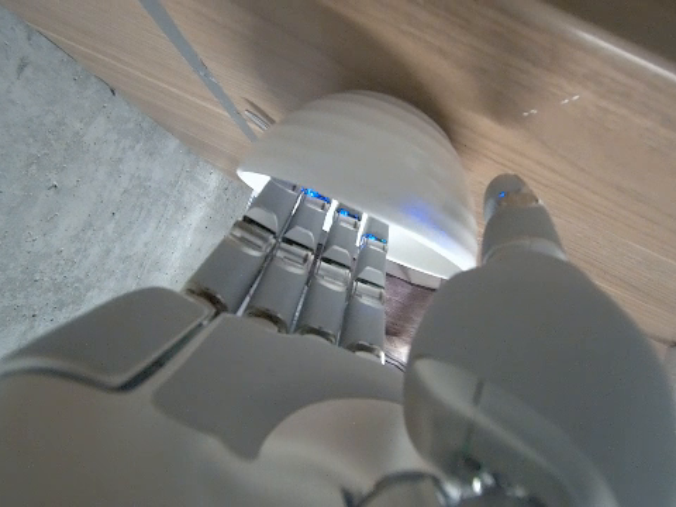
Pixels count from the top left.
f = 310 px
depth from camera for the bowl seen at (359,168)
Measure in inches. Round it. About 5 in from the camera.
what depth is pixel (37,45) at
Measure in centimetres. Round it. Maybe 35 cm.
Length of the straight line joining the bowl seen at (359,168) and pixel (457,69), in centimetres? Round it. Roughly 6 cm in a straight line.
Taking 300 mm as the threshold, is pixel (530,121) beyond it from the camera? no
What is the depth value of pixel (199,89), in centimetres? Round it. Looks like 29 cm.
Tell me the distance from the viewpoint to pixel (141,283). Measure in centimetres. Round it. Somewhere near 67 cm.
